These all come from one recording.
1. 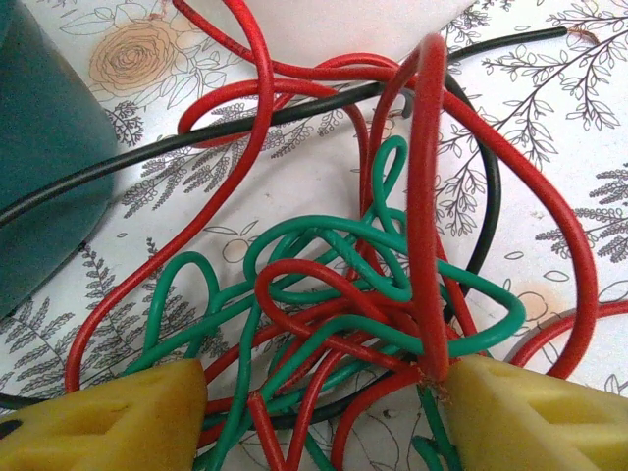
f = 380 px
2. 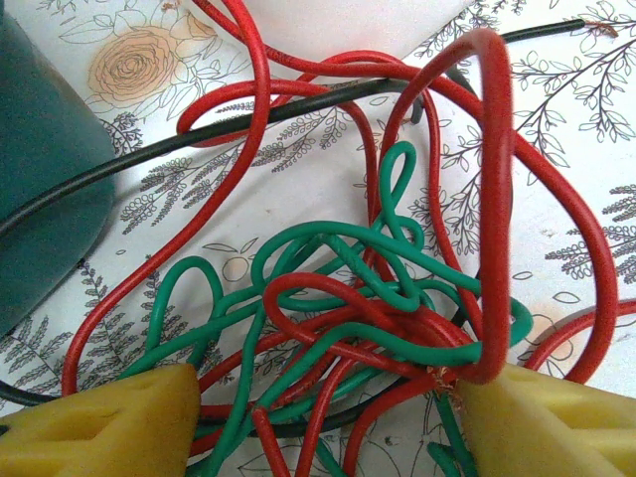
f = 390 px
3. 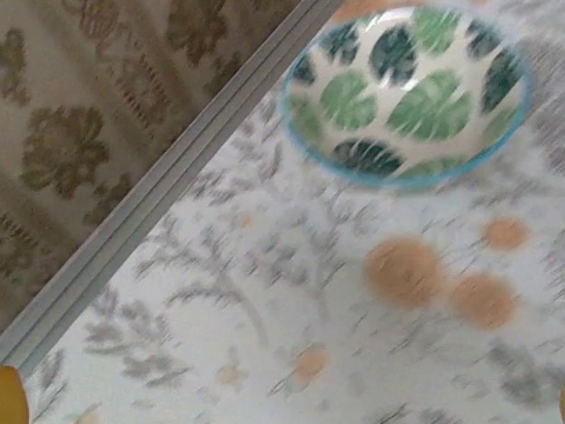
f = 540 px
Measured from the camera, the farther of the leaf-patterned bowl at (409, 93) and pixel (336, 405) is the leaf-patterned bowl at (409, 93).
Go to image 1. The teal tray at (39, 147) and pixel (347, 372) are 10 cm apart.
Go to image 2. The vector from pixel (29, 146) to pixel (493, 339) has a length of 11 cm.
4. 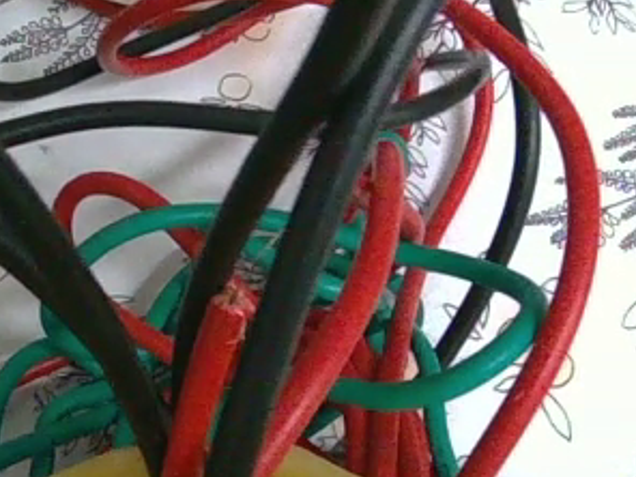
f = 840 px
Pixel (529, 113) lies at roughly 15 cm from the camera.
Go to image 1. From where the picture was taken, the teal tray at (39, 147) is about 9 cm away.
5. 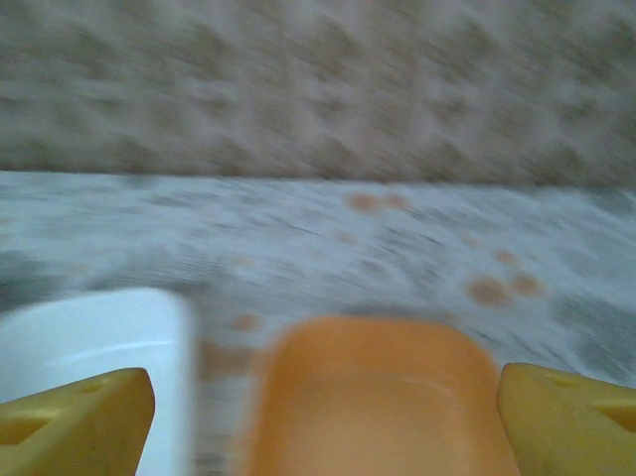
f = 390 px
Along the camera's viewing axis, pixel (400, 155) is 50 cm out.
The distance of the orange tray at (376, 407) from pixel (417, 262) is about 16 cm.
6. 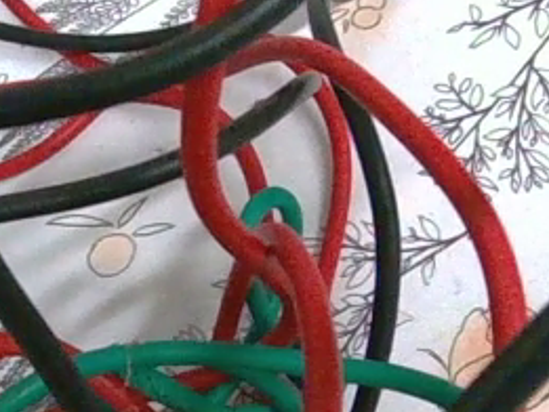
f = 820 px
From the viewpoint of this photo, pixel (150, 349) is 10 cm away.
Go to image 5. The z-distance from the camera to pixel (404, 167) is 51 cm.
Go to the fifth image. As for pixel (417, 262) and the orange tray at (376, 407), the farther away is pixel (417, 262).
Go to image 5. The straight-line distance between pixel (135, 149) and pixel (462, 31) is 43 cm.
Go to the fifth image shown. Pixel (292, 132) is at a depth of 49 cm.
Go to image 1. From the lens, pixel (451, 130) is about 13 cm away.
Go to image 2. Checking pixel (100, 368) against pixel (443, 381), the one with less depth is pixel (443, 381).
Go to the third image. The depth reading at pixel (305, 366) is 26 cm.
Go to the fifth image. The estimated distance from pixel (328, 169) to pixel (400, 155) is 10 cm.
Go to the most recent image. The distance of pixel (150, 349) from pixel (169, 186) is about 5 cm.
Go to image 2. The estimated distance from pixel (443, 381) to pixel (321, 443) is 4 cm.
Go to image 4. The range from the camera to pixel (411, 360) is 13 cm.
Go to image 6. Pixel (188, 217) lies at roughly 14 cm from the camera.
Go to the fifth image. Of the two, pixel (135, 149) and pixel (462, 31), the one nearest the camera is pixel (462, 31).
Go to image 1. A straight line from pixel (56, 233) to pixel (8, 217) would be 2 cm long.
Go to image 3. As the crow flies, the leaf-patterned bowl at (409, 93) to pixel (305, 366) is 17 cm.
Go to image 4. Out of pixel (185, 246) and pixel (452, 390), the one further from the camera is pixel (185, 246).
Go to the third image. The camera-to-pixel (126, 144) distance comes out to 39 cm.
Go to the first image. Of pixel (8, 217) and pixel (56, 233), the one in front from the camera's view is pixel (8, 217).
